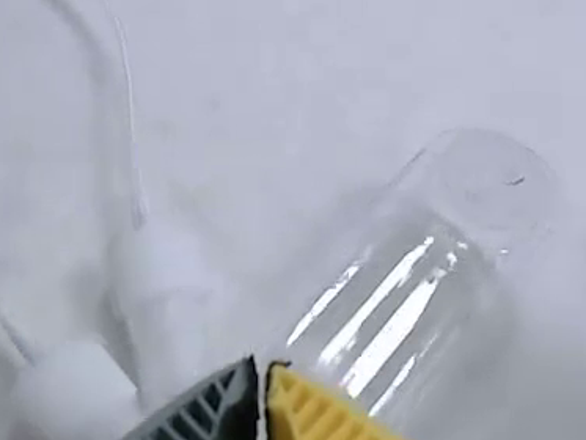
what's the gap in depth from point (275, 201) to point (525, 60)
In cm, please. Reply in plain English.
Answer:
Depth difference is 5.2 centimetres.
